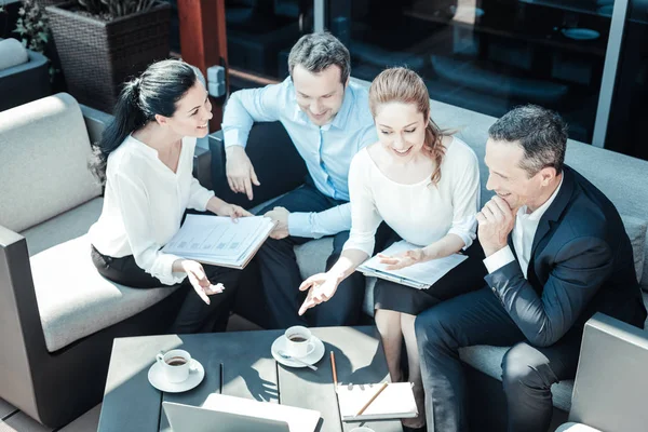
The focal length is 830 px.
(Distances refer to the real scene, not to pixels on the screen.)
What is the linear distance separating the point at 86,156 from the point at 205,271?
810mm

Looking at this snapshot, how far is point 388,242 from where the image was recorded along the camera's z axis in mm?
2982

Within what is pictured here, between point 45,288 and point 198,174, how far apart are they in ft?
2.45

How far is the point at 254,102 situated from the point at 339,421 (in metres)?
1.59

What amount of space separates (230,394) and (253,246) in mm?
660

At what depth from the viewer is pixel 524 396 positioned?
96.3 inches

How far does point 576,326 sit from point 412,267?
54 cm

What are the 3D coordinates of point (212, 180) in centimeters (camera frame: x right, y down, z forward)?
(-45, -14, 338)

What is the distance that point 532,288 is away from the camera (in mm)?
2457

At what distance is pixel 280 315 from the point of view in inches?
123

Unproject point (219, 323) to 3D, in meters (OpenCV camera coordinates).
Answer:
(-0.40, 0.41, 3.21)

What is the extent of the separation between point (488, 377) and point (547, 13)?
2113 mm

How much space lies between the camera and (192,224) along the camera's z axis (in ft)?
9.86

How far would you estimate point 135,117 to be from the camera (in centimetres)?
279

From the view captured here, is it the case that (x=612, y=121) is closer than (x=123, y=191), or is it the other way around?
(x=123, y=191)

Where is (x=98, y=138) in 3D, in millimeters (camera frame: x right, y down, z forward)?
(-931, -319, 3441)

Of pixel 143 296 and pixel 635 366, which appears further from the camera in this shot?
pixel 143 296

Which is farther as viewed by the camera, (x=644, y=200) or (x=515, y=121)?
(x=644, y=200)

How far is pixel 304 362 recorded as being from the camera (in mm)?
2373

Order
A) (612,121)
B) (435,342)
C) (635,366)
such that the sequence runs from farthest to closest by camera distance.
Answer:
(612,121)
(435,342)
(635,366)

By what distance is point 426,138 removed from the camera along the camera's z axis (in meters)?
2.73

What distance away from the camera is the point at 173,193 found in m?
2.89

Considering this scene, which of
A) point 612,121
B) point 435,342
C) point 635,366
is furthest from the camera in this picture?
point 612,121
